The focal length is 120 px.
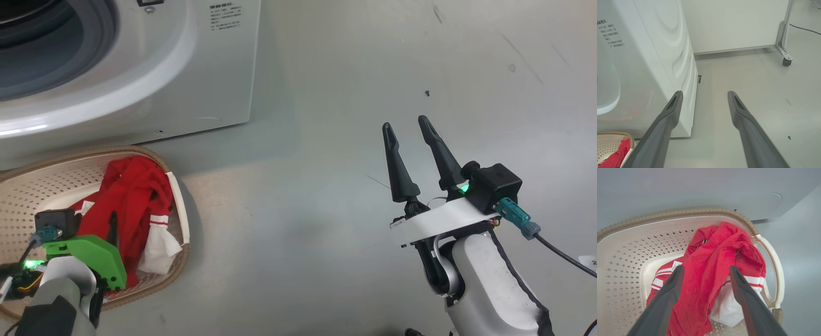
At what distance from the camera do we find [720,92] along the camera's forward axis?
636 millimetres

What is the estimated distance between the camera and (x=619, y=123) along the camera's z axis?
359 millimetres

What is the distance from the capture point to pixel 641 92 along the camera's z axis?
26.0cm

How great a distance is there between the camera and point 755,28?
28.81 inches

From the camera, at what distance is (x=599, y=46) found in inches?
7.64

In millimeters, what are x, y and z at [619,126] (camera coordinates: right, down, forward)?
(-312, 149, 373)

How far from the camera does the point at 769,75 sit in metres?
0.699

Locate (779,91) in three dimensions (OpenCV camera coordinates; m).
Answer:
(0.353, 0.040, 0.600)

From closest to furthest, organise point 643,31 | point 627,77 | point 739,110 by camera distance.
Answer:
point 739,110 < point 643,31 < point 627,77

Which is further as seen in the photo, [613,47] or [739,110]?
[613,47]

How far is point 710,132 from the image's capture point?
47.5 cm

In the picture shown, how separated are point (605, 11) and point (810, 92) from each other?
2.570 ft

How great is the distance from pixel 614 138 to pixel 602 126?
0.061 m

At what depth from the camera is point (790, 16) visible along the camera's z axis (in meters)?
0.680

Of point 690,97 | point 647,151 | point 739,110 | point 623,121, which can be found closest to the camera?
point 647,151

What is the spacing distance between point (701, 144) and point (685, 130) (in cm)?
9.6

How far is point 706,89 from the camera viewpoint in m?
0.664

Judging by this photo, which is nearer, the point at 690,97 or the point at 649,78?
the point at 649,78

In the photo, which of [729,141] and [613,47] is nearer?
[613,47]

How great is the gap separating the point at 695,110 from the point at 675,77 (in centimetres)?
27.4

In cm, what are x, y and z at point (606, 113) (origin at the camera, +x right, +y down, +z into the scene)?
(-31.0, 8.9, 31.8)

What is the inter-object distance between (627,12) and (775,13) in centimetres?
77.2

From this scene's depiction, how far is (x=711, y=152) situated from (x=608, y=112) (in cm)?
36.7
